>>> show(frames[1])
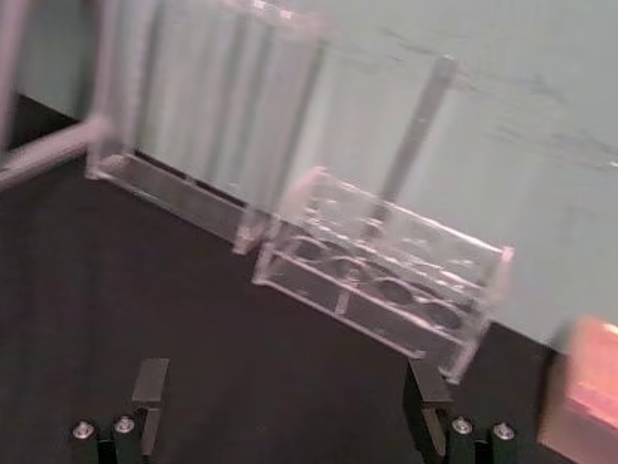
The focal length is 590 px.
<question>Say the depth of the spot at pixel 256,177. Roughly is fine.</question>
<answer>Depth: 507 mm.</answer>
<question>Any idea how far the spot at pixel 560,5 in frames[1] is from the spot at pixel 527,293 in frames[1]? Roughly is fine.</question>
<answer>The distance is about 209 mm.</answer>
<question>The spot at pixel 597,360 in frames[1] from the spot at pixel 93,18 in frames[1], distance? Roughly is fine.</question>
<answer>Approximately 451 mm.</answer>
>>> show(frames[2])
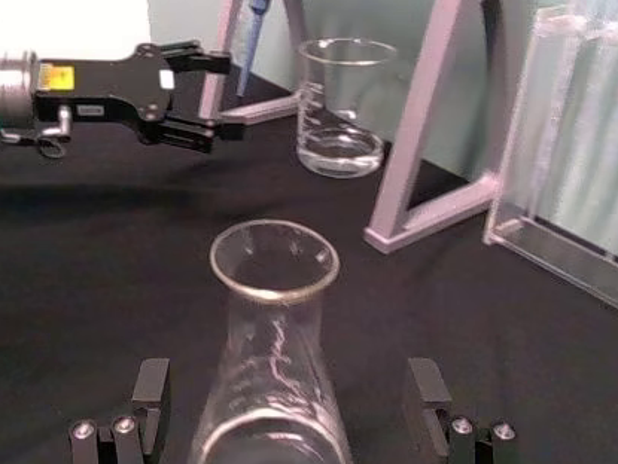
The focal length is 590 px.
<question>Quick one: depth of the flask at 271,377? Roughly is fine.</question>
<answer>About 207 mm from the camera.</answer>
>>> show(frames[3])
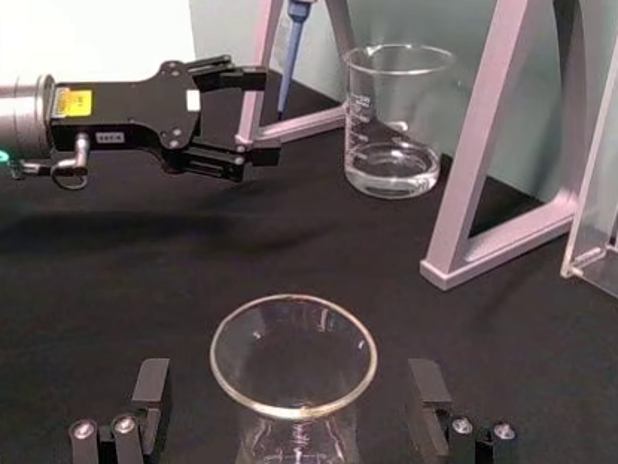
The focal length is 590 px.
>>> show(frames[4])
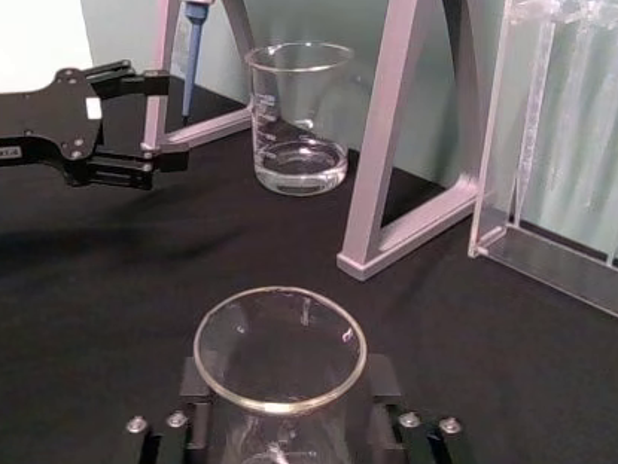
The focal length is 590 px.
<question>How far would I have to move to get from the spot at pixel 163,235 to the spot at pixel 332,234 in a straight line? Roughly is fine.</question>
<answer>Best guess: 135 mm.</answer>
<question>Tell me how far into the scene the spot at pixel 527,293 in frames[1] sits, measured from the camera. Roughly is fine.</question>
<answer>Maybe 460 mm.</answer>
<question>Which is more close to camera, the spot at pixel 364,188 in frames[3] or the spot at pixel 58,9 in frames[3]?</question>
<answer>The nearer one is the spot at pixel 364,188 in frames[3].</answer>
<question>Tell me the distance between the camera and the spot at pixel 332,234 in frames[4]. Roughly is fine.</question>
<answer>Somewhere near 468 mm.</answer>
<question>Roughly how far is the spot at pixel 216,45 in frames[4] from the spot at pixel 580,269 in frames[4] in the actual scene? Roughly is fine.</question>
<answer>Close to 494 mm.</answer>
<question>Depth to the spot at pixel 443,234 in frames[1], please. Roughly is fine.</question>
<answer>That's 458 mm.</answer>
